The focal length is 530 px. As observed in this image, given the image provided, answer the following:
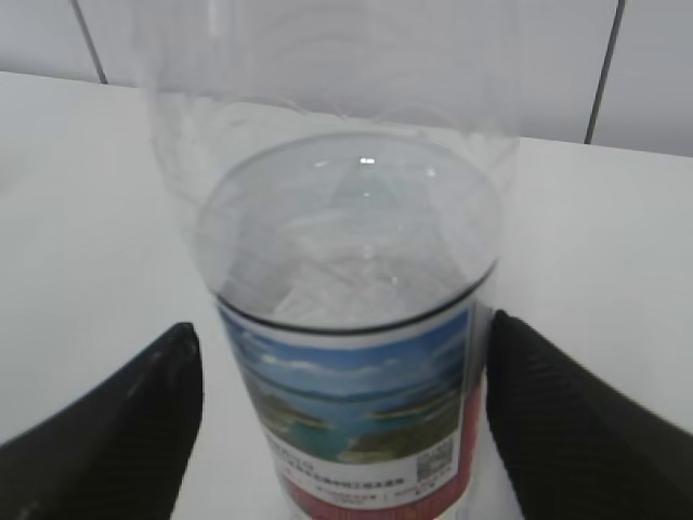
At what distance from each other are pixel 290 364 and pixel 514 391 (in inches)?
1.74

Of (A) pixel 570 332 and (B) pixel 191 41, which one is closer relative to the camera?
(A) pixel 570 332

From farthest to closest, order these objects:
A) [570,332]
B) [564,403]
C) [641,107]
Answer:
[641,107]
[570,332]
[564,403]

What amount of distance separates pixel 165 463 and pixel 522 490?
6.6 centimetres

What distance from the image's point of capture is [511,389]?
106 mm

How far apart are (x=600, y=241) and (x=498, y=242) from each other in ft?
0.167

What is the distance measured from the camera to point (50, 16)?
462mm

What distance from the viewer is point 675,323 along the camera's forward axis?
0.769 feet

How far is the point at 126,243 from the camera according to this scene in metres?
0.314

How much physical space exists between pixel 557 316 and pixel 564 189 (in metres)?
0.099

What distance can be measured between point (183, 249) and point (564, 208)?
0.217m

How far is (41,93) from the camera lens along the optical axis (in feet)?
1.604

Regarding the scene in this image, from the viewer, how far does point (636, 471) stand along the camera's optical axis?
6.9 centimetres

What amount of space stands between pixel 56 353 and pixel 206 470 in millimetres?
105

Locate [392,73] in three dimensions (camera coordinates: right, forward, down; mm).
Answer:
(30, 374, -117)

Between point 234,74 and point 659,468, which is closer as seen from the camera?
point 659,468

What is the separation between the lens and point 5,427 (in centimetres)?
22.8

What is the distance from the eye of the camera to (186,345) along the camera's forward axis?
0.107m

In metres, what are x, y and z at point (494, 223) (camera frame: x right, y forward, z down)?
(0.080, 0.292, -0.009)

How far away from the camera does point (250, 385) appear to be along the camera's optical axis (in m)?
0.120

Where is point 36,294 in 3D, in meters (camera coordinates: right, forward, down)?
(-0.169, 0.289, 0.029)

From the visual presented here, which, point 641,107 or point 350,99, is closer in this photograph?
point 641,107

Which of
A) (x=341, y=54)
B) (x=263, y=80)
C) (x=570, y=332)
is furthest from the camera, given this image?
(x=263, y=80)
